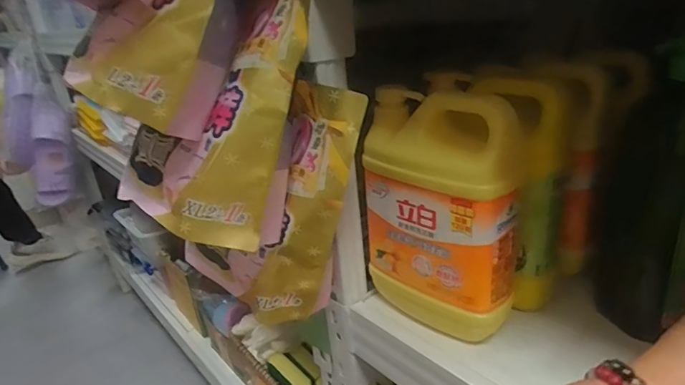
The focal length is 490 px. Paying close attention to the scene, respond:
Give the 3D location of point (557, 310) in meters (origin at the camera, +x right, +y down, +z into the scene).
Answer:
(0.209, 0.115, 0.478)

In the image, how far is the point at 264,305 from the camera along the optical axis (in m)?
0.465

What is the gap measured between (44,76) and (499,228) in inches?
63.56

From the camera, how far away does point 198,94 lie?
14.35 inches

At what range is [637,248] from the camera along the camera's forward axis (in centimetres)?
42.5

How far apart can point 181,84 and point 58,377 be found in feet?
4.705

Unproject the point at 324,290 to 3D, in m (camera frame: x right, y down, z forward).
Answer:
(-0.018, 0.099, 0.496)

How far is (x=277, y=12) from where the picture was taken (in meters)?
0.373

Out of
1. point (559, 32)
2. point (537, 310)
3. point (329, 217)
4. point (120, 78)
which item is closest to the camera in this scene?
point (120, 78)

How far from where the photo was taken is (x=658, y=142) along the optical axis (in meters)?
0.406

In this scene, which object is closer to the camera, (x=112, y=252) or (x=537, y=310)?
(x=537, y=310)

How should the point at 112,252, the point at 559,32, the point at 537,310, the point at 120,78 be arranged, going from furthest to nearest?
1. the point at 112,252
2. the point at 559,32
3. the point at 537,310
4. the point at 120,78

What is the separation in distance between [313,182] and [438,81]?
18.2 centimetres

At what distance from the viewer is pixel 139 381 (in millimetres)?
1443

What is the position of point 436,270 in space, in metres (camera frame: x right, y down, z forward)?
(0.084, 0.069, 0.439)

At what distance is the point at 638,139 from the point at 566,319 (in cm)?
17.8

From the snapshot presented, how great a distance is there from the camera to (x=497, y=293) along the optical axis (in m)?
0.424

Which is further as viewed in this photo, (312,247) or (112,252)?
(112,252)

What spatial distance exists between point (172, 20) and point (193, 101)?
0.057 m

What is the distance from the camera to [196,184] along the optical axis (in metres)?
0.378

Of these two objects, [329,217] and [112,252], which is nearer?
[329,217]

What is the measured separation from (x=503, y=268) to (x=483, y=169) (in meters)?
0.099

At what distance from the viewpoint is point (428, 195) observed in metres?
0.424
